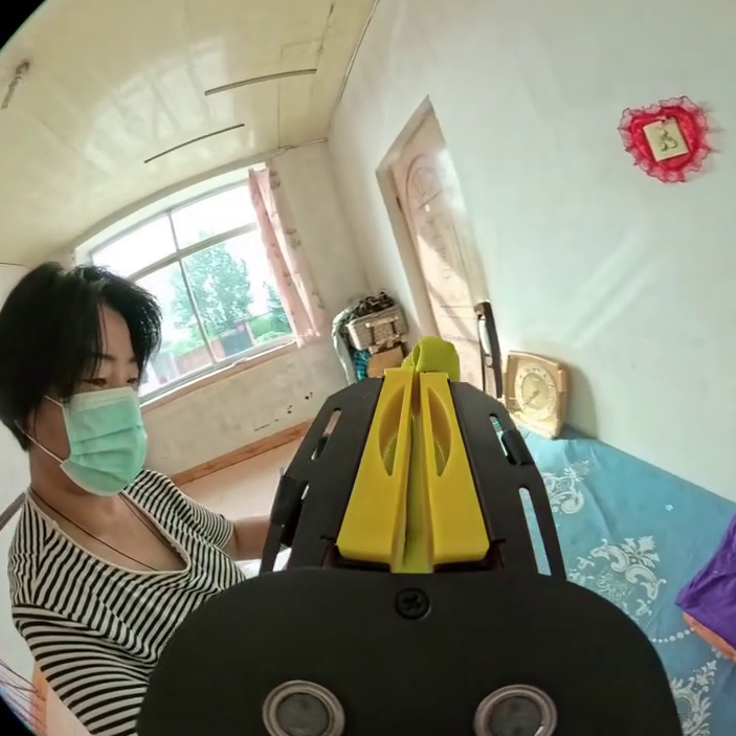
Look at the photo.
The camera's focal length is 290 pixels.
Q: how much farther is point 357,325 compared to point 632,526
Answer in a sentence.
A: With point 632,526 set to zero depth, point 357,325 sits at 2.47 meters.
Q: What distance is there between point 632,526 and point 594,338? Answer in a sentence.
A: The distance from point 632,526 to point 594,338 is 0.83 meters.
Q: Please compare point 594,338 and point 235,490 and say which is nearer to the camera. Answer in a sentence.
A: Weighing point 594,338 against point 235,490 for camera distance, the nearer is point 594,338.
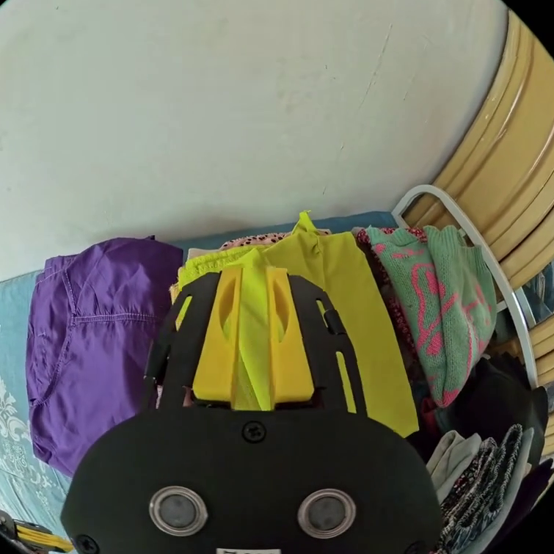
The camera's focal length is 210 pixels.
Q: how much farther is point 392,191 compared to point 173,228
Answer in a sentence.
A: With point 173,228 set to zero depth, point 392,191 sits at 0.11 meters.
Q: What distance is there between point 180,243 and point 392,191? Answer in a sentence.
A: The distance from point 180,243 to point 392,191 is 0.61 meters.
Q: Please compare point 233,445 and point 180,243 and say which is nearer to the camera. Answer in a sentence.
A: Weighing point 233,445 against point 180,243 for camera distance, the nearer is point 233,445.
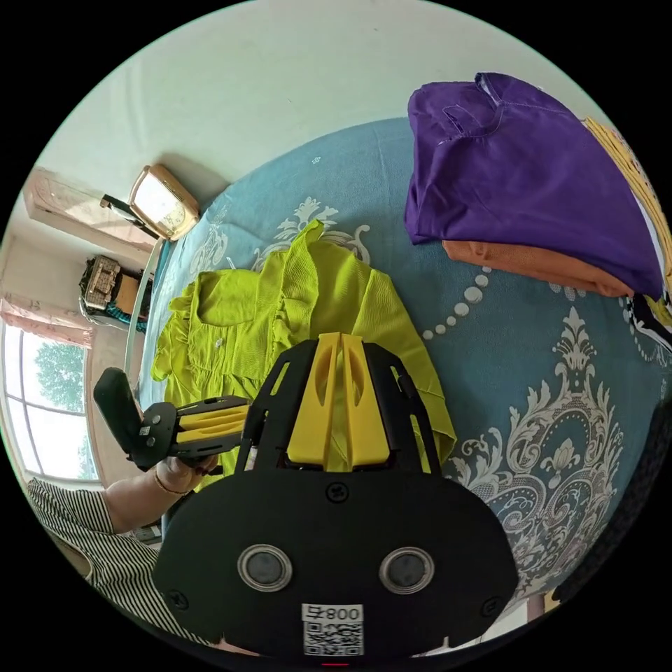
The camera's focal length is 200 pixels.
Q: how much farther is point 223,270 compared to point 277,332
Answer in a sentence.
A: With point 277,332 set to zero depth, point 223,270 sits at 0.16 meters.
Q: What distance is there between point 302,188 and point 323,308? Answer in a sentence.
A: The distance from point 302,188 to point 323,308 is 0.36 meters.
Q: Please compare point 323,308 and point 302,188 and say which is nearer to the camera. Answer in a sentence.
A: Weighing point 323,308 against point 302,188 for camera distance, the nearer is point 323,308.
